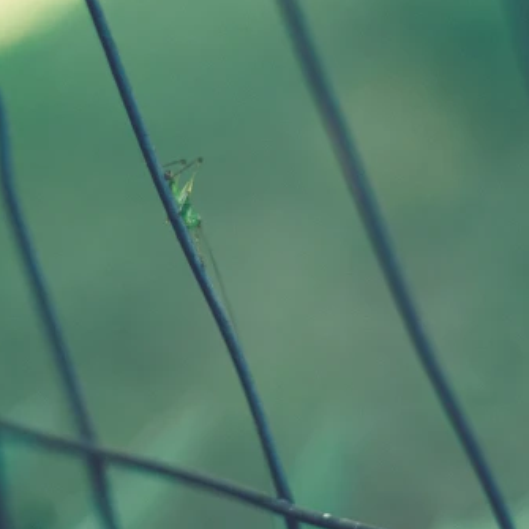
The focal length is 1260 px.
The camera is separated from the vertical wire at (177, 221) by 272 mm.
In reality, the green insect at (193, 215) is 4 mm wide.
The distance from the vertical wire at (177, 221) to the green insect at (193, 215) is 31 mm.
